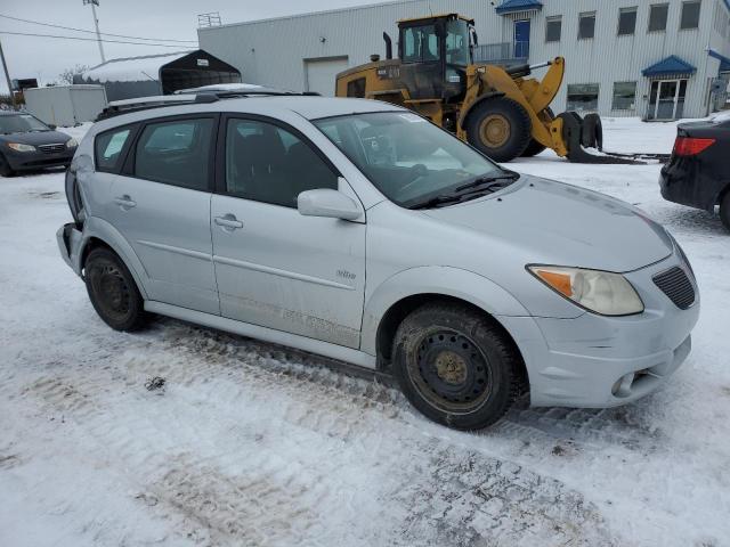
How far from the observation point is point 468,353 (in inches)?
107

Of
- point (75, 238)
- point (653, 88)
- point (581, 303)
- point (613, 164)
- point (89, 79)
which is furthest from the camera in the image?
point (89, 79)

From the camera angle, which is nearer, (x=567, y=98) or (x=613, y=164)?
(x=613, y=164)

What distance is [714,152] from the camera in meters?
5.57

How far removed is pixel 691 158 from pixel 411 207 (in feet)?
14.0

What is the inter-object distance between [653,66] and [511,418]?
97.7ft

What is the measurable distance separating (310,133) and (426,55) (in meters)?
9.78

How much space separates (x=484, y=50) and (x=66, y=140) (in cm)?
2428

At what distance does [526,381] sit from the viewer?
2.74 m

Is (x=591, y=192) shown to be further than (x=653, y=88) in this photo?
No

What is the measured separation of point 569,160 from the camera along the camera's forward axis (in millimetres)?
11445

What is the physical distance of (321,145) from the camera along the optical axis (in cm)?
312

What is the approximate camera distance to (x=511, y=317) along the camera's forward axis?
2.52 metres

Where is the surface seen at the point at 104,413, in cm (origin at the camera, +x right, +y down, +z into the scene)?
(-148, 80, 316)

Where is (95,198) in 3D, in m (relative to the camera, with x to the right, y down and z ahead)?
(-1.97, -0.55, 4.07)

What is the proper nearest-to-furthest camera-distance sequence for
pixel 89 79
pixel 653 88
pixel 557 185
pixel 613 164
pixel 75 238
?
pixel 557 185
pixel 75 238
pixel 613 164
pixel 653 88
pixel 89 79

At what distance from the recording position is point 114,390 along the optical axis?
3.40m

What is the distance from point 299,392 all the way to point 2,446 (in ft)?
5.13

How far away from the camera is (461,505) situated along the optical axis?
2.40 metres

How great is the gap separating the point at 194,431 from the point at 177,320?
1655 mm

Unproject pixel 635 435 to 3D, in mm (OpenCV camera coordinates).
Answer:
(1360, 816, 2789)

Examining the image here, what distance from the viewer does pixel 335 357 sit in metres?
3.16

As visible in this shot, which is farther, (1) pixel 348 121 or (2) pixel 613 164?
(2) pixel 613 164
